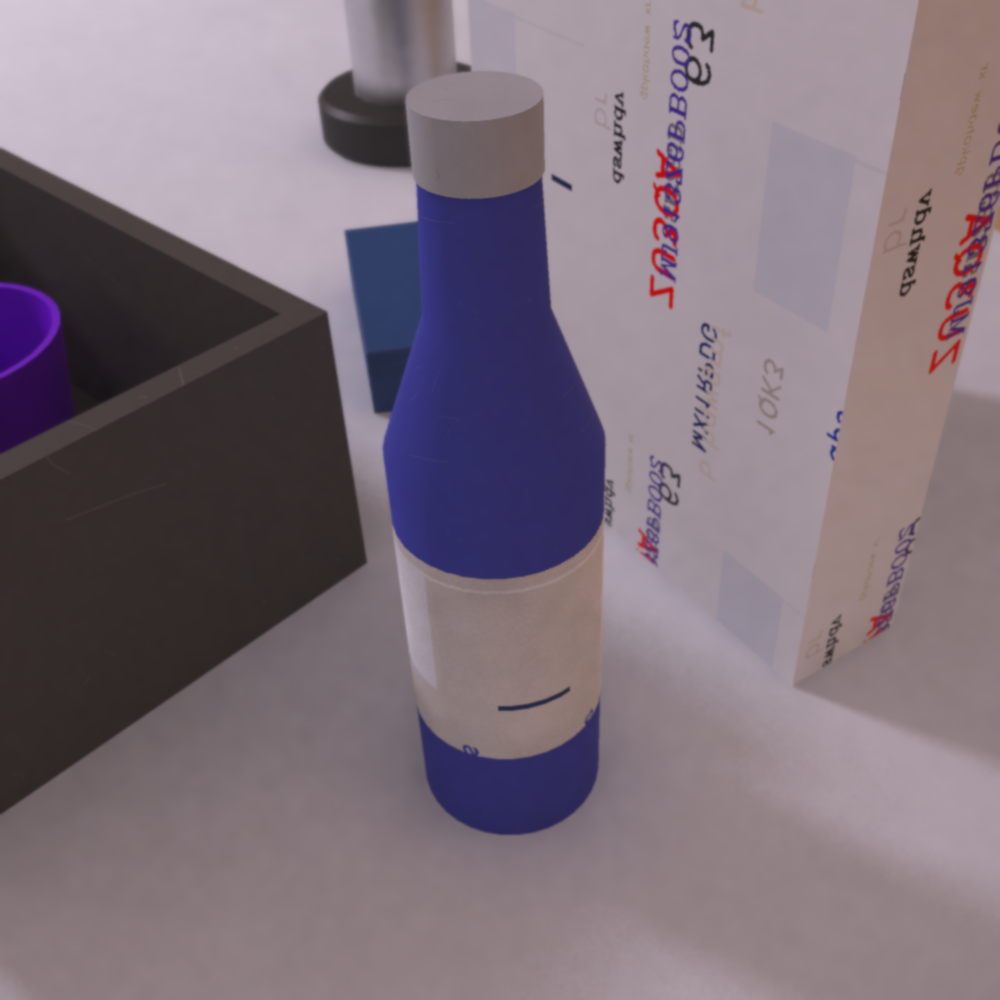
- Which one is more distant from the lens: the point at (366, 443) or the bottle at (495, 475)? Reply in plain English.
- Ranking the point at (366, 443) and the bottle at (495, 475) by depth, the farther comes out as the point at (366, 443).
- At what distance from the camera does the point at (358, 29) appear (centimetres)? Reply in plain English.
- The point at (358, 29) appears at a camera distance of 75.8 cm.
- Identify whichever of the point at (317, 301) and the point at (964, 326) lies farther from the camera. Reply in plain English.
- Of the point at (317, 301) and the point at (964, 326), the more distant from the viewpoint is the point at (317, 301).
